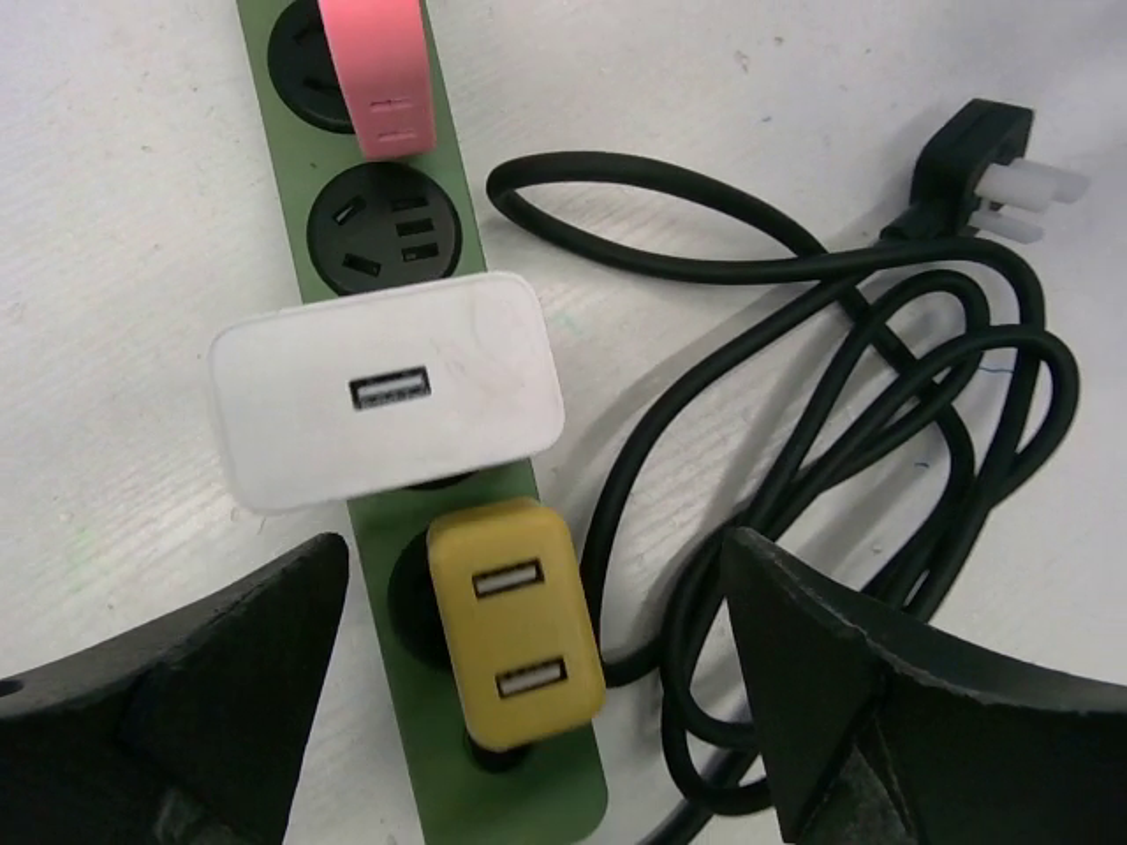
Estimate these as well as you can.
Cropping in from just one edge, from which edge, bottom or top, would the green power strip survive longer than the yellow USB plug?
Answer:
top
Rotate the picture 90 degrees clockwise. Does the green power strip end up below or above the white charger?
Answer:
below
If x increases rightward in the image, is the image x of the white charger minus the image x of the green power strip negative or positive?
Answer:
negative
Would the camera flash's light be stronger by the time it reached the green power strip than at the white charger?
Answer:
no
